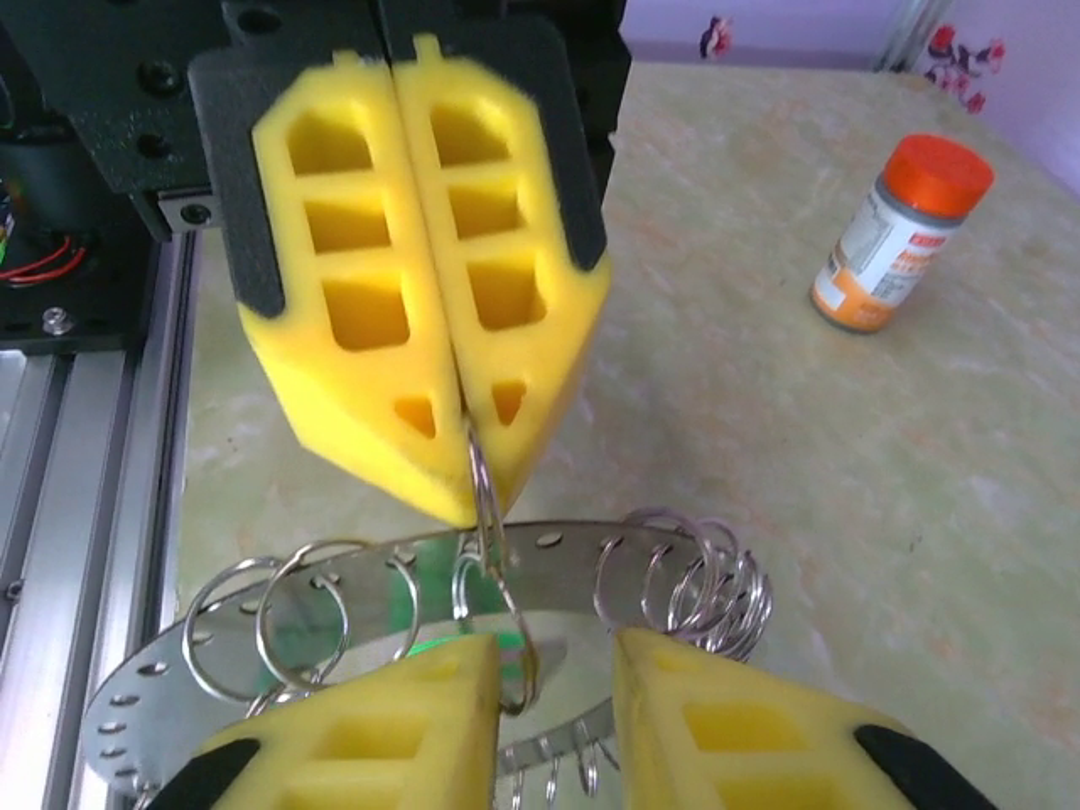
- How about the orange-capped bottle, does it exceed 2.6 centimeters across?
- yes
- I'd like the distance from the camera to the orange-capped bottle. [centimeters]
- 33.6 centimeters
